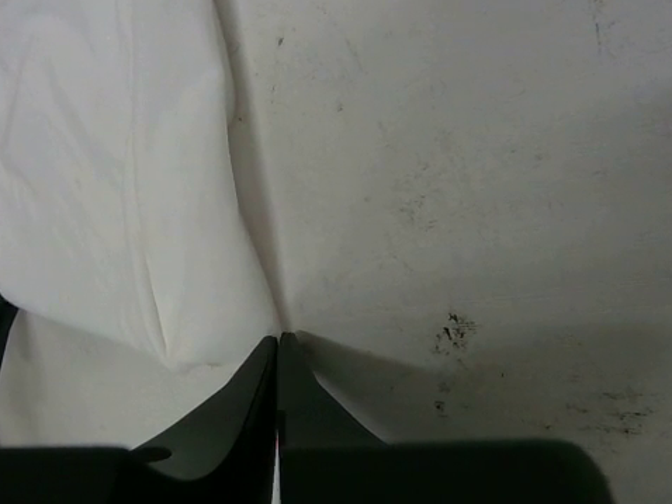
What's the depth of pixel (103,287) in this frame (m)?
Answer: 0.233 m.
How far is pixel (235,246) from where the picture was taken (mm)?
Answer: 153 mm.
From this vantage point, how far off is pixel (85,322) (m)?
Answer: 0.260 m.
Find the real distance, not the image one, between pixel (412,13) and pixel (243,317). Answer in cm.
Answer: 9.3 cm.
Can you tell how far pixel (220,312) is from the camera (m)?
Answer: 0.164 m.
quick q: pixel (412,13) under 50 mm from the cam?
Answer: No.
